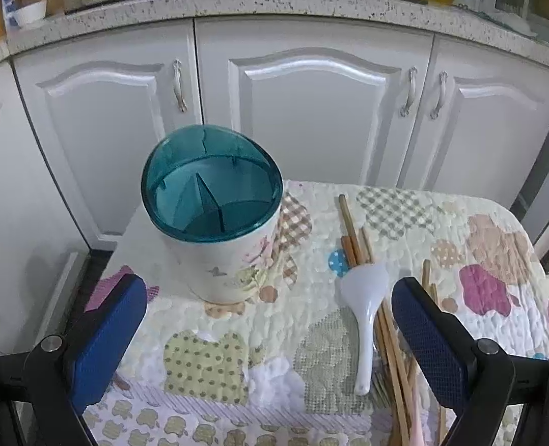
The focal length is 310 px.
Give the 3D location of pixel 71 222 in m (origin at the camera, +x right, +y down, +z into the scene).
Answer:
(-0.599, 0.009, 0.793)

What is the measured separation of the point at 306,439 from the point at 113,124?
0.650 m

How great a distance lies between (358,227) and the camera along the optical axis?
0.390m

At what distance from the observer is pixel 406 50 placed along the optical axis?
18.70 inches

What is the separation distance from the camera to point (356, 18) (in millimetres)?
422

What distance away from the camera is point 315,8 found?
41.2 centimetres

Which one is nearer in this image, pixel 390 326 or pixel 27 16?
pixel 390 326

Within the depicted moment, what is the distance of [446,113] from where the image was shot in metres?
0.566

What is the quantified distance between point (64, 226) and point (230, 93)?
24.32 inches

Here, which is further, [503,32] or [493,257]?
[503,32]

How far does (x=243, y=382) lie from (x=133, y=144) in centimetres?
56.0

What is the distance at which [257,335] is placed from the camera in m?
0.288

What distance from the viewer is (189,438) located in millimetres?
213

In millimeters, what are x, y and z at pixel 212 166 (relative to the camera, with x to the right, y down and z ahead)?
(-62, -55, 305)

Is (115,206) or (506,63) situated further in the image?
(115,206)

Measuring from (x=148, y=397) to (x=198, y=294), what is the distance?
0.117 m

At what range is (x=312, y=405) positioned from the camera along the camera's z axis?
0.239 metres

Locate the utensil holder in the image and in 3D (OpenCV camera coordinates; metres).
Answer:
[217,221], at (-0.048, -0.001, 0.263)
